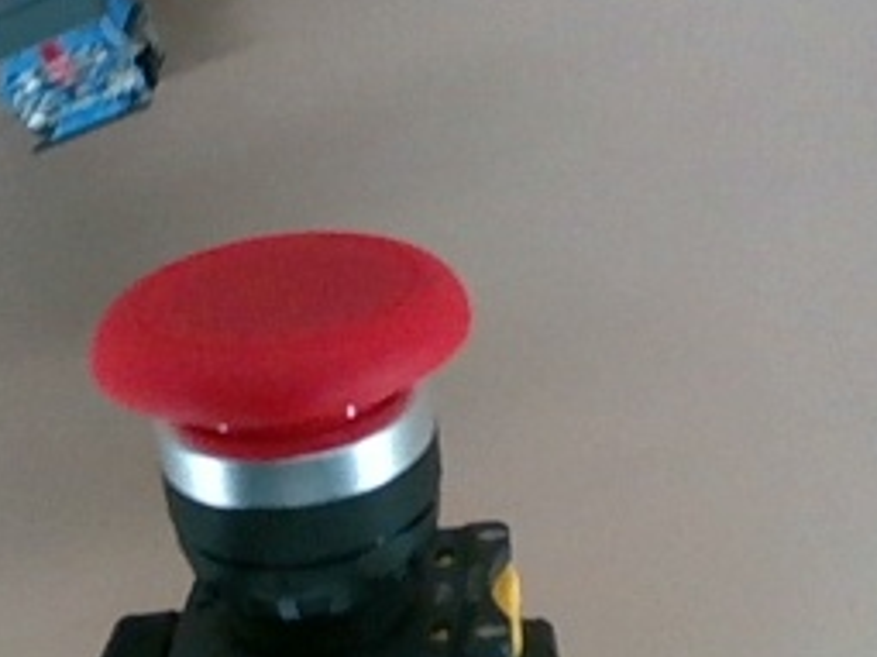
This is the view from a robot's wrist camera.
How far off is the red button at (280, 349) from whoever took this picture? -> Roughly 131 mm from the viewpoint.
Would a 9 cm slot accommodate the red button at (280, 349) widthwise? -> yep
